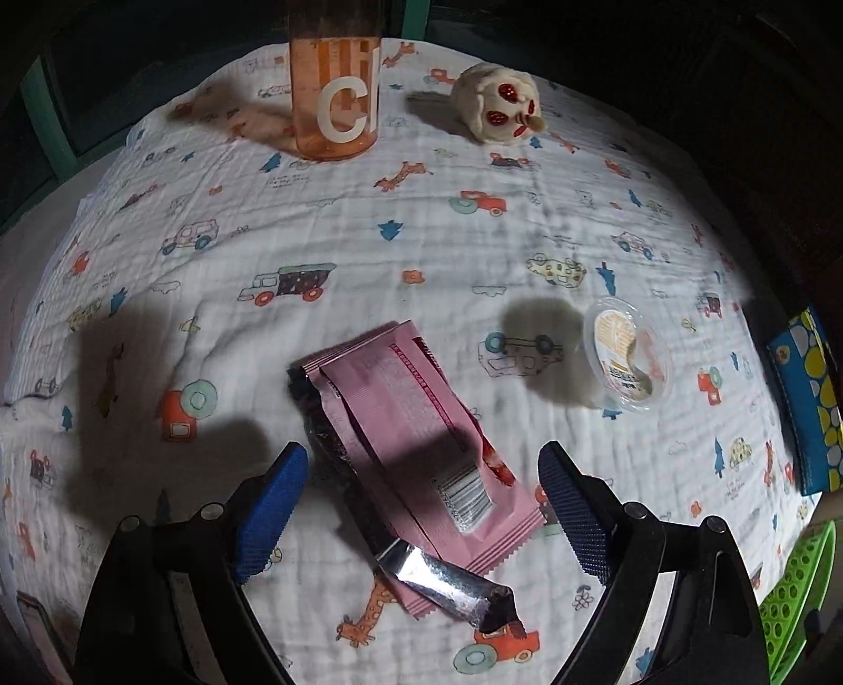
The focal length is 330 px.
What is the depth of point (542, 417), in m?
0.163
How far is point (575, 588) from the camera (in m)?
0.125
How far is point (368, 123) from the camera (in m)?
0.207
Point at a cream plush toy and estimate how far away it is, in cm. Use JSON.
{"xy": [496, 100], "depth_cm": 21.4}
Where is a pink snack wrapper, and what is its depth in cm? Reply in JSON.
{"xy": [422, 457], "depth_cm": 12.9}
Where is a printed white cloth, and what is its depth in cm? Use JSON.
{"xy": [217, 257], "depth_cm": 17.6}
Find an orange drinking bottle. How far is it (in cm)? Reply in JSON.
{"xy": [349, 117], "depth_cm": 19.2}
